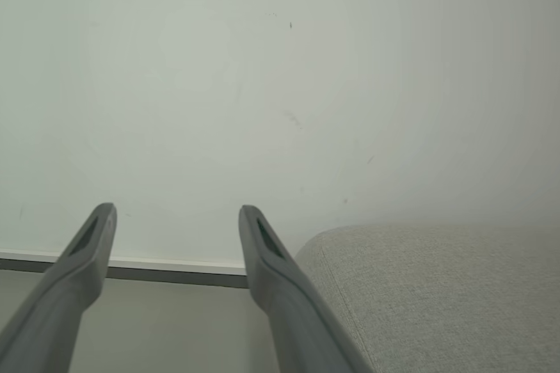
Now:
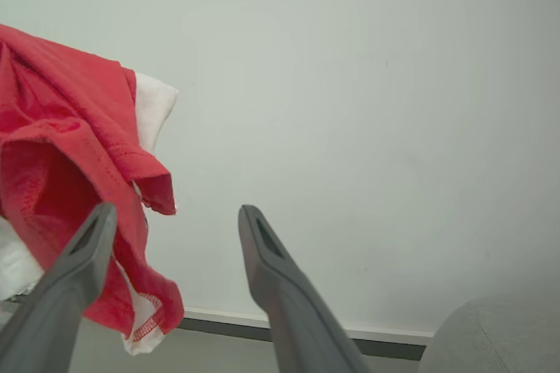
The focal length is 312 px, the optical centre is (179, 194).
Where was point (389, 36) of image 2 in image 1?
[282, 4]
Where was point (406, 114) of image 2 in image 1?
[290, 81]
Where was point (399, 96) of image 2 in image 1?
[286, 63]
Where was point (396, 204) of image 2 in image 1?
[276, 162]
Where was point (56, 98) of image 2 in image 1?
moved
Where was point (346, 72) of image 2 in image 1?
[243, 34]
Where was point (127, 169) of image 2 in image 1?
moved
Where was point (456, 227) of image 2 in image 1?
[321, 184]
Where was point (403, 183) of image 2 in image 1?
[283, 144]
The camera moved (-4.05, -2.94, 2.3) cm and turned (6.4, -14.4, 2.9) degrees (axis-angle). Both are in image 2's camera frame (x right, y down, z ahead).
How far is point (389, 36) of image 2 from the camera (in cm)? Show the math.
Same point in image 1: (282, 4)
Lens distortion: too large to triangulate
Estimated depth ≈ 46.9 cm
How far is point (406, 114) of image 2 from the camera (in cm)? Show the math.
Same point in image 1: (290, 81)
Lens distortion: too large to triangulate
Estimated depth ≈ 49.8 cm
